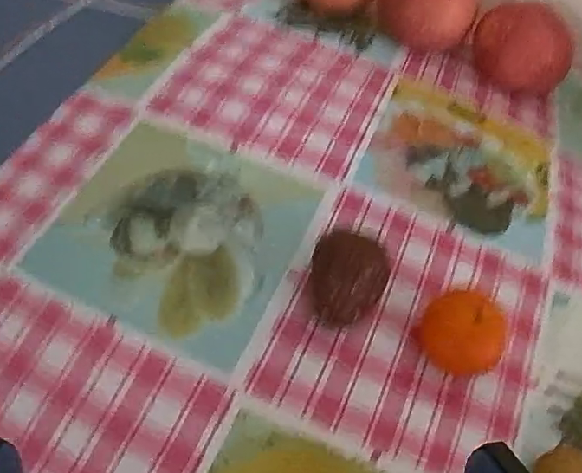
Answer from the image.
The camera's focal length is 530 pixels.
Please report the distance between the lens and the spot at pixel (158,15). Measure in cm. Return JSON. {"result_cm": 36.0}
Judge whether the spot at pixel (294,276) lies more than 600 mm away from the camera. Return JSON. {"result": false}
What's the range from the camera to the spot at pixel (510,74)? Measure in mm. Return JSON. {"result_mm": 350}
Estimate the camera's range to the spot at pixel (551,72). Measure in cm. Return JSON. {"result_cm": 34.0}
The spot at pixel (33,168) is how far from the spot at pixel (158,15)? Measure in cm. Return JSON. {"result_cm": 16.7}
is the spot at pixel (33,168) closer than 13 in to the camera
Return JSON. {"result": true}
